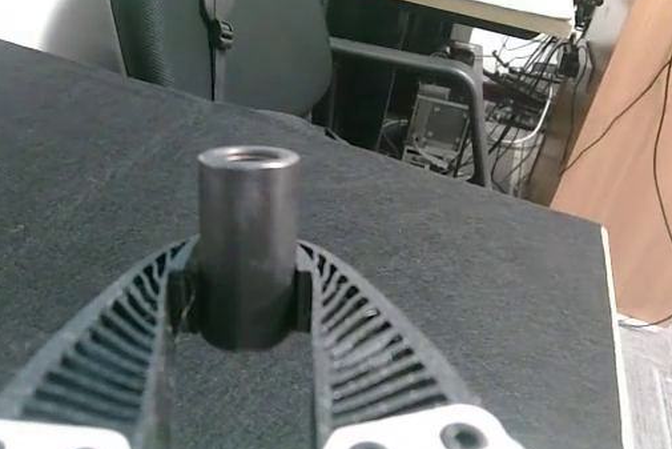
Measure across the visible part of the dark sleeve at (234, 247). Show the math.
True size ~ 2.1 cm
Opposite edges: (196, 247), (296, 248)
Size in the image = sqrt((296 - 196)**2 + (248 - 247)**2) = 100 px
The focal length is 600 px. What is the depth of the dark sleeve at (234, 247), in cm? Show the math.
Depth = focal length * true size / size in the image = 600 * 2.1 / 100 = 12.6 cm
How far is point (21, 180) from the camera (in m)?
0.36
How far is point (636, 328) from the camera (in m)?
1.35
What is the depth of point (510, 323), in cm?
31.6
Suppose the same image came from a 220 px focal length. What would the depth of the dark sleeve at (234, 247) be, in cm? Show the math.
Depth = focal length * true size / size in the image = 220 * 2.1 / 100 = 4.6 cm
